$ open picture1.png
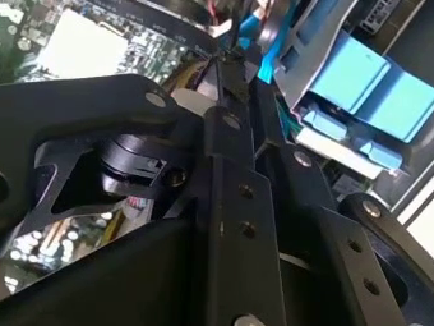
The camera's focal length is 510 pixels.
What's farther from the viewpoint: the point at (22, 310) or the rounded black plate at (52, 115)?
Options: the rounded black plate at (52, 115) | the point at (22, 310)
the rounded black plate at (52, 115)
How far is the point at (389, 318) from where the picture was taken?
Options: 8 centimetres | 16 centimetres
8 centimetres
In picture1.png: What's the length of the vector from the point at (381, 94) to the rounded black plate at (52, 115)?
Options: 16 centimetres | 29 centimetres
16 centimetres
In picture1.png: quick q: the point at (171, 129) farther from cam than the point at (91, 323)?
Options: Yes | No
Yes
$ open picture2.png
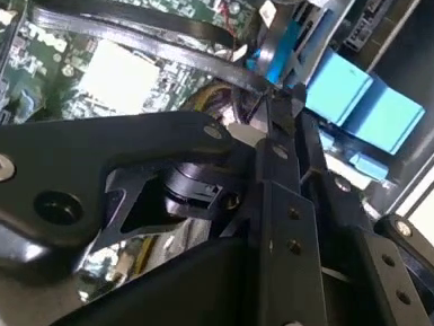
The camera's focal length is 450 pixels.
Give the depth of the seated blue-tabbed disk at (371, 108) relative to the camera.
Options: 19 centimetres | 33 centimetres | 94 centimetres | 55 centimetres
19 centimetres
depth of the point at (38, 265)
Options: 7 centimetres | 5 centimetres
7 centimetres
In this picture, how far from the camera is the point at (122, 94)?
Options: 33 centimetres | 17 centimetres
33 centimetres
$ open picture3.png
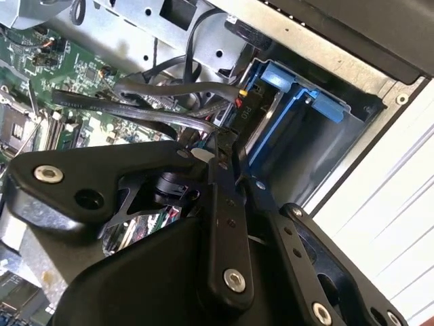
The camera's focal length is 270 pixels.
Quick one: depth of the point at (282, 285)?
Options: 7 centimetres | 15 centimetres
7 centimetres
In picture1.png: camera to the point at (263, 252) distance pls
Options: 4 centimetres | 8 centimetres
8 centimetres
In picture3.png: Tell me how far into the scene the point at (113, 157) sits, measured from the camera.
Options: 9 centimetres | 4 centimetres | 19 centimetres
9 centimetres
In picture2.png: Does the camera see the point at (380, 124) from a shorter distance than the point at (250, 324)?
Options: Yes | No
No
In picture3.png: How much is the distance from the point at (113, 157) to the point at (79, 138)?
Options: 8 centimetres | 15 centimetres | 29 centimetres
29 centimetres
